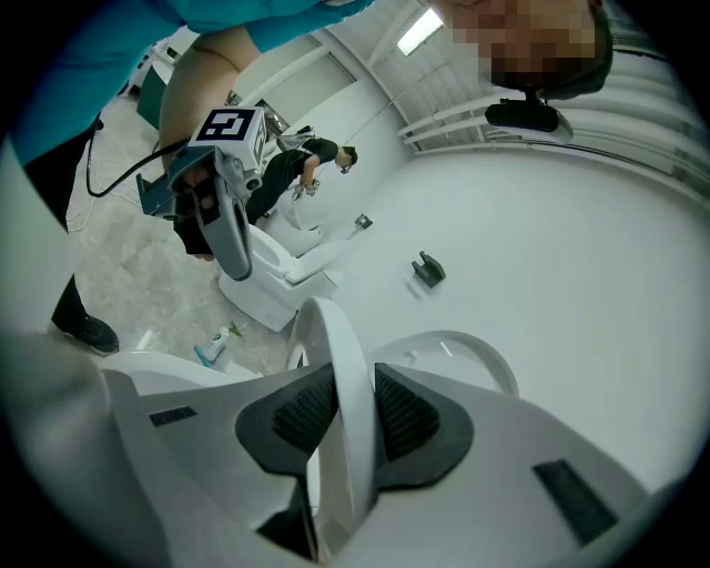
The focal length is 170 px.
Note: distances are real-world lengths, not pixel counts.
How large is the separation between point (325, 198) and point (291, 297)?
1.911m

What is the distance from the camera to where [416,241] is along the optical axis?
3.550ft

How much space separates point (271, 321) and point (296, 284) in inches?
14.80

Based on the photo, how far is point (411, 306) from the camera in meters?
0.802

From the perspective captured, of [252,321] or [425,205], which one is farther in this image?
[425,205]

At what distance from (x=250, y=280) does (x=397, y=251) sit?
990 mm

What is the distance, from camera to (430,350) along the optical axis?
388 mm

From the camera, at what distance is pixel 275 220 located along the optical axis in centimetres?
175.3

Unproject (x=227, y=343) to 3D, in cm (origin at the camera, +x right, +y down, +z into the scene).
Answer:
(-71.8, 34.4, 76.3)

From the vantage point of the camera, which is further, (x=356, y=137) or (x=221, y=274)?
(x=356, y=137)

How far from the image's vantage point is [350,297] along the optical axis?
115.2cm

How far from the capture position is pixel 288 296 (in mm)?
990

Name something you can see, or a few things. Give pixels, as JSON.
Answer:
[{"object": "toilet seat", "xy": [332, 345]}]

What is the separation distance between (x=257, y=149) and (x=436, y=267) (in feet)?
2.541

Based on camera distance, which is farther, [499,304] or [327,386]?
[499,304]

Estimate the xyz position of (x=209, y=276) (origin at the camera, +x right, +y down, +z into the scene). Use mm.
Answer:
(-993, -32, 907)

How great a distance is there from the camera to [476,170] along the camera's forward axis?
1.113 m

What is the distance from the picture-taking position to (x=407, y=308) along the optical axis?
0.807 metres
